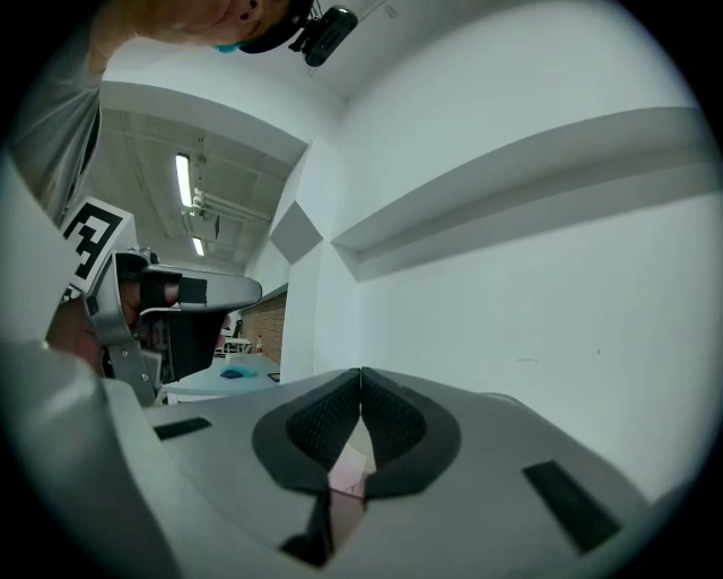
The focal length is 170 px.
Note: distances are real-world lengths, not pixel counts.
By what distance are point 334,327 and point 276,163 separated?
230.8cm

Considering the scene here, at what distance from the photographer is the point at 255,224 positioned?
2510mm

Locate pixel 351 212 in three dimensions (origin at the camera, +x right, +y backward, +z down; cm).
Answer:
(-3.7, -60.6, -28.4)

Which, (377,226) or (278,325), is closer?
(377,226)

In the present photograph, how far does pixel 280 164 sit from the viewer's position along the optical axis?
1.790 metres

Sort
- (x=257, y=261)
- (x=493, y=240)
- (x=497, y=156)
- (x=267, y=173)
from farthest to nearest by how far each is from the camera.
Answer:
(x=257, y=261), (x=267, y=173), (x=493, y=240), (x=497, y=156)

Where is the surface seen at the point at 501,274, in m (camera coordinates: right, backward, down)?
(0.343, -0.350, -0.034)

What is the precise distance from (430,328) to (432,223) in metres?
0.338

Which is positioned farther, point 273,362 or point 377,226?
point 273,362

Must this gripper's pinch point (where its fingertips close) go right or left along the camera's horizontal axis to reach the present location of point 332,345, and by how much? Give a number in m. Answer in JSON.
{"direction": "left", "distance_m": 0.100}

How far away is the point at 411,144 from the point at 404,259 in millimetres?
387

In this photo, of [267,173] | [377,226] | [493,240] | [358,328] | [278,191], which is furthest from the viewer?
[278,191]

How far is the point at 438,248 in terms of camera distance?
494 mm

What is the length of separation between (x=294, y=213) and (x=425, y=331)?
677mm

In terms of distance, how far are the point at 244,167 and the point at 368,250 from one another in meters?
2.319

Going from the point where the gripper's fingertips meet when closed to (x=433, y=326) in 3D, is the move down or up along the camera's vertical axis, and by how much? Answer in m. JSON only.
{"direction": "down", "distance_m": 0.058}

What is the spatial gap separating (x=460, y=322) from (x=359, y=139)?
940 millimetres

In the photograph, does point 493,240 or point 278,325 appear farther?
point 278,325

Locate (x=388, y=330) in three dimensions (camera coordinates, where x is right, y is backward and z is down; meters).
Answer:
(0.092, -0.582, 0.150)

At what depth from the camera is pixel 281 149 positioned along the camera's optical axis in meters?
0.815

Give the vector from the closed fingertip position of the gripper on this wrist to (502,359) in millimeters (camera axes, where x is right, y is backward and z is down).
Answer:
(332, -205, 112)

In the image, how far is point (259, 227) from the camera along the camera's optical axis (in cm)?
296.7

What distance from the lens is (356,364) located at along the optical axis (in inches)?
25.82

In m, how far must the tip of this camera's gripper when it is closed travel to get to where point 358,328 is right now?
0.598

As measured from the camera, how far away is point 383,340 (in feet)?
1.925

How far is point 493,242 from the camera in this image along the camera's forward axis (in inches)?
14.69

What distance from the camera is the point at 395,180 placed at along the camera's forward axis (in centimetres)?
46.0
